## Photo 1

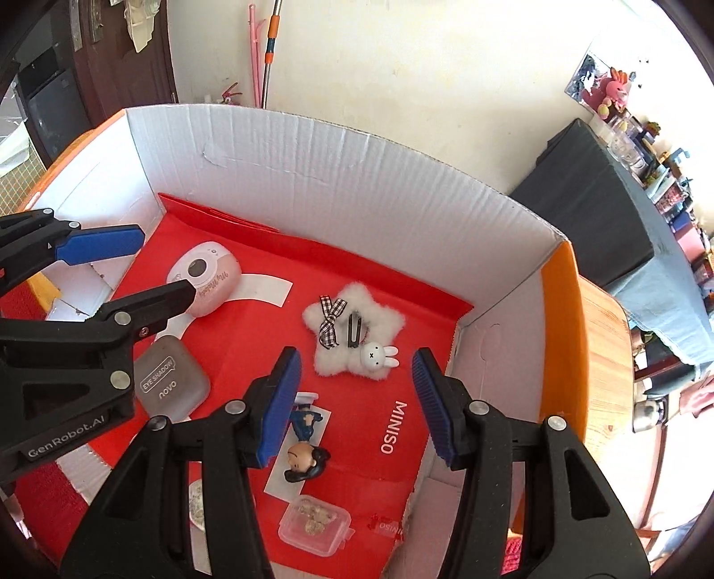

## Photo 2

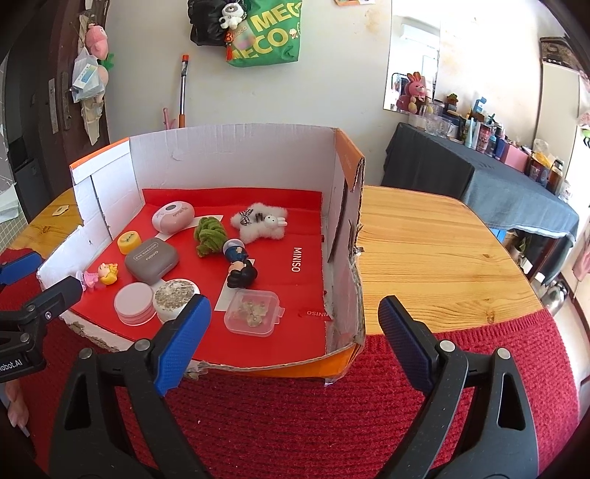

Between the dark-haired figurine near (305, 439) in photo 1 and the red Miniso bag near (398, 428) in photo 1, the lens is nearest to the dark-haired figurine.
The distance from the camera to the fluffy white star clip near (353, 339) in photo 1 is 16.2 centimetres.
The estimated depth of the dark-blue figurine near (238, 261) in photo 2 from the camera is 17.8 centimetres.
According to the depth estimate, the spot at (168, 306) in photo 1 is 10.4 centimetres from the camera.
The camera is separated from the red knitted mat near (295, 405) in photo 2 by 11.0 centimetres.
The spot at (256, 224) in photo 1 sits 17.6 centimetres from the camera.
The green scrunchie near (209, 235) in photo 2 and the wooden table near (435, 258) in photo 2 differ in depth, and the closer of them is the green scrunchie.
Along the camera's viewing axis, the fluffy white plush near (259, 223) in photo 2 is 23.2 centimetres out.
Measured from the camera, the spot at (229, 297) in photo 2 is 17.4 centimetres away.
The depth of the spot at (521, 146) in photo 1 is 85.1 centimetres.
